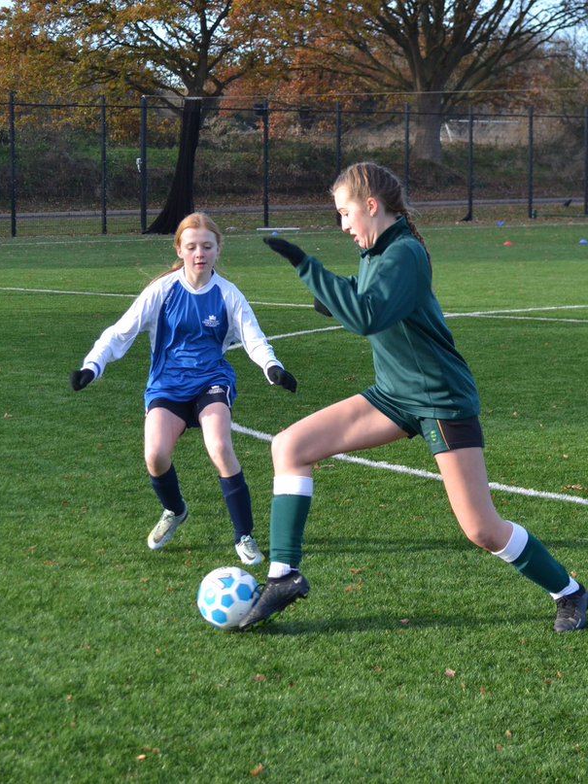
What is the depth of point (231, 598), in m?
4.762
